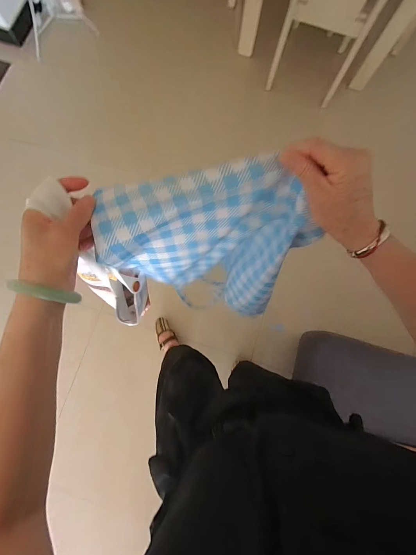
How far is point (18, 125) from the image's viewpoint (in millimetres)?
1642

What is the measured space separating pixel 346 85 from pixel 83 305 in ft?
6.327

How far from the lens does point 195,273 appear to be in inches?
20.48

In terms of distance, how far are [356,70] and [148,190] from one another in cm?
183.3

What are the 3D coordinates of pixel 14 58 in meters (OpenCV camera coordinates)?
(-1.125, -1.270, 1.531)

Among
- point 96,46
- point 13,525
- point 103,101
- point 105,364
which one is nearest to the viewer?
point 13,525

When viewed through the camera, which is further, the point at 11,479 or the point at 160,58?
the point at 160,58

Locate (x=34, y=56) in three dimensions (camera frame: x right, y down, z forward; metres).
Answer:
(-1.041, -1.320, 1.579)

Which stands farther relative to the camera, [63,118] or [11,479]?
[63,118]

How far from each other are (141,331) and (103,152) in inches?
58.83

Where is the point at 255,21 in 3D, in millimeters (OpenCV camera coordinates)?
(269, -1444, 1490)

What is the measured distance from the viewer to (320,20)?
4.073 feet

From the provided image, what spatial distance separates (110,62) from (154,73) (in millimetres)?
297

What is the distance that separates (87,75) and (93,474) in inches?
90.67

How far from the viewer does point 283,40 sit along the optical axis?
1328mm

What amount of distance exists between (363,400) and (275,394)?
0.623 meters

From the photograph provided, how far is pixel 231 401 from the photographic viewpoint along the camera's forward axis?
0.454 m

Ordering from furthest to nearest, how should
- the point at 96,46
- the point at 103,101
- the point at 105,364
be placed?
the point at 103,101 → the point at 96,46 → the point at 105,364

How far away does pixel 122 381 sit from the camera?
1.299 m

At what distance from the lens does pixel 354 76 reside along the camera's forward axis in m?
1.513

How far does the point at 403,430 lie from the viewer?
772 millimetres

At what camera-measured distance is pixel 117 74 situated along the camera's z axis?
184.6 centimetres

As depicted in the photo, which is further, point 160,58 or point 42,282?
point 160,58
